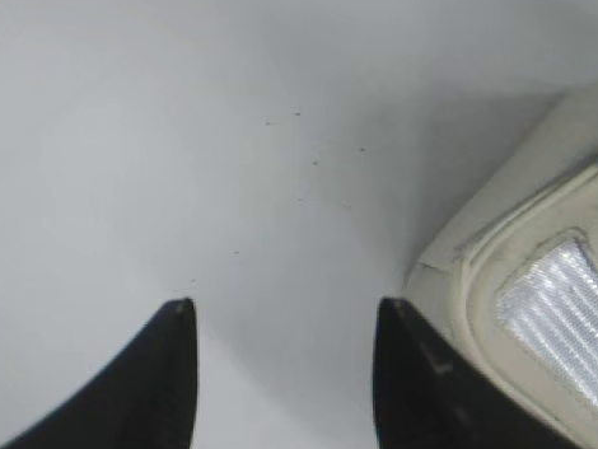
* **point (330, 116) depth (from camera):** 38.8 centimeters.
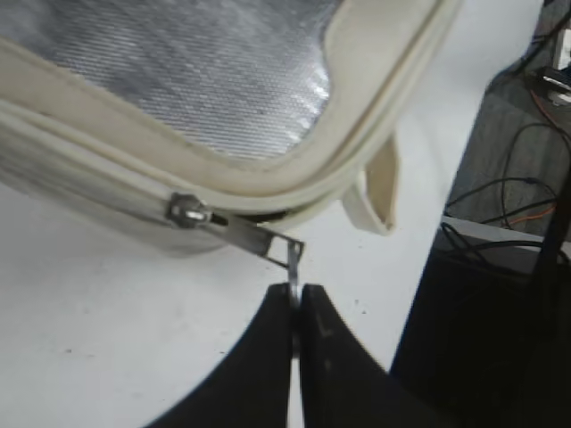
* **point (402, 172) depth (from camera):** 29.9 centimeters.
